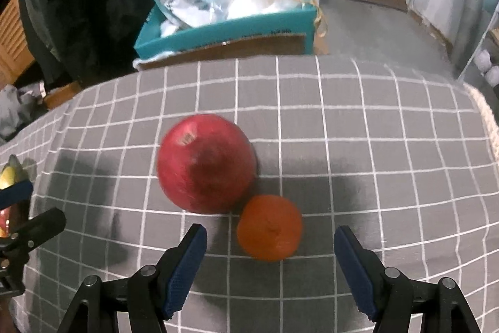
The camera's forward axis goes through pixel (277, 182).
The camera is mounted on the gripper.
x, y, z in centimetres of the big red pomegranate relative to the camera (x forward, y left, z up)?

(11.7, 3.6, 0.5)

